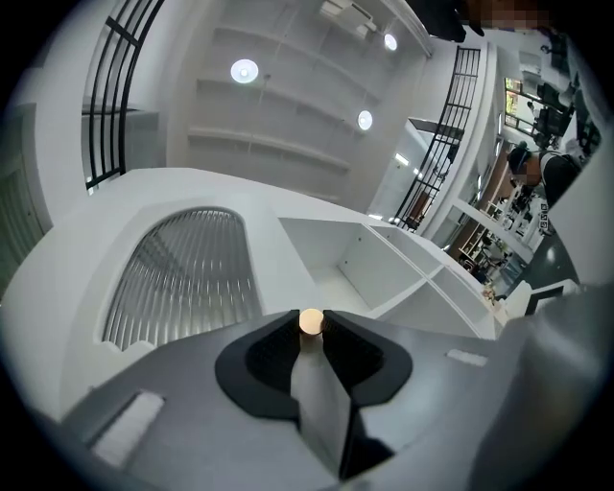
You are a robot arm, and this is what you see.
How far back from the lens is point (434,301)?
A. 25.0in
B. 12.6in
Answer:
B
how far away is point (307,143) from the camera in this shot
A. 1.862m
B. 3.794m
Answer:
B
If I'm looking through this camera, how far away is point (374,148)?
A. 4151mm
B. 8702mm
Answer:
A
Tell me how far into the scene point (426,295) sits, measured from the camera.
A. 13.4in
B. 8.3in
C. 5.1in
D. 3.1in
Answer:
A
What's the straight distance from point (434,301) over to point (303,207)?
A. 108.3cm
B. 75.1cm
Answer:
A
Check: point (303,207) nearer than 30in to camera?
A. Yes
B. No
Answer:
B
